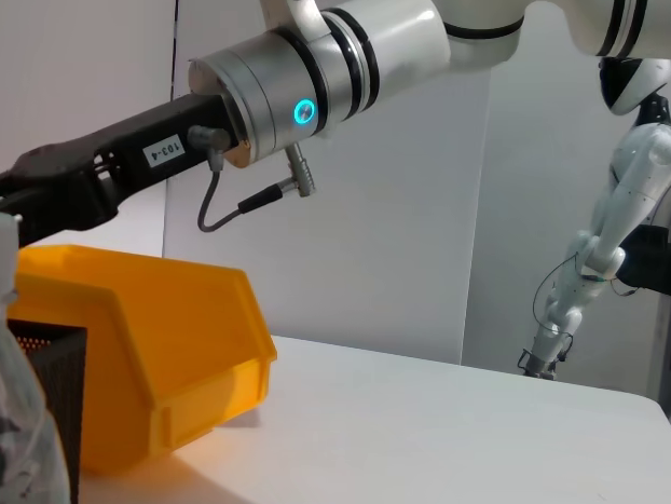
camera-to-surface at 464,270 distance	79.2 cm
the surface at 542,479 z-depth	46.3 cm
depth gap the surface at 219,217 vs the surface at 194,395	44.0 cm
